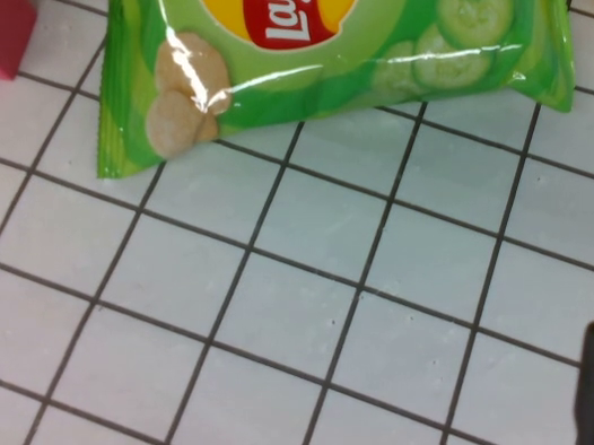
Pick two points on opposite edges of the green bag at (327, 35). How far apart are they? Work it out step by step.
Real size ~ 19.3 cm
Edges: (107, 40), (569, 30)
Size in the image = sqrt((569 - 107)**2 + (40 - 30)**2) = 462 px
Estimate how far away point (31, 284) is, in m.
0.271
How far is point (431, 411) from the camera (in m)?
0.261
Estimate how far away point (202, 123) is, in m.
0.265
